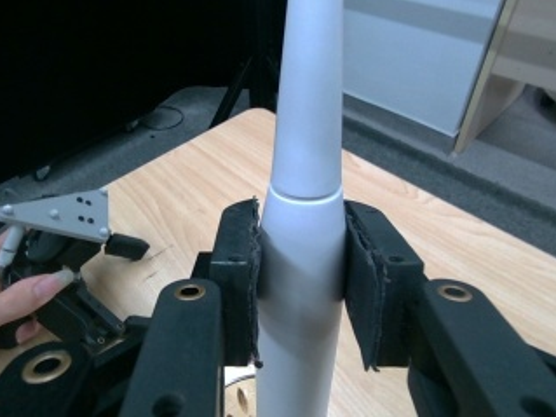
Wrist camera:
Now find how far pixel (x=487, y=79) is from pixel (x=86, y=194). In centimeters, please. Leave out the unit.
127.6
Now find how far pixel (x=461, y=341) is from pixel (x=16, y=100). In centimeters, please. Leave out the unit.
139.5
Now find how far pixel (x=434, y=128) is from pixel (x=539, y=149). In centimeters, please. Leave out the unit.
37.4
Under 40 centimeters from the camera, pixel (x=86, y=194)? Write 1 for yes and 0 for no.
1
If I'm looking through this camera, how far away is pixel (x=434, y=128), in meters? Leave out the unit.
1.384
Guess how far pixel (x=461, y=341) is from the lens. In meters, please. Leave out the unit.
0.059
